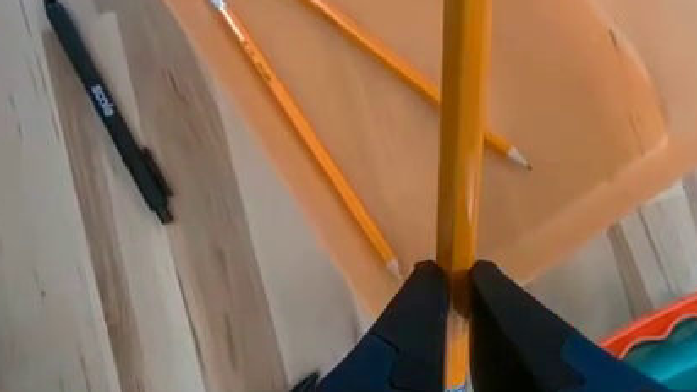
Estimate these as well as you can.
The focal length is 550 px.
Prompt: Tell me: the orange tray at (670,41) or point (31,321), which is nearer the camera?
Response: The orange tray at (670,41)

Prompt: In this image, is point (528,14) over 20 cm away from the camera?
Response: Yes

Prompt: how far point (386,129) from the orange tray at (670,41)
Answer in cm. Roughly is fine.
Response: Approximately 15 cm

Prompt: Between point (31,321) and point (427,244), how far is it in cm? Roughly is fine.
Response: Approximately 21 cm

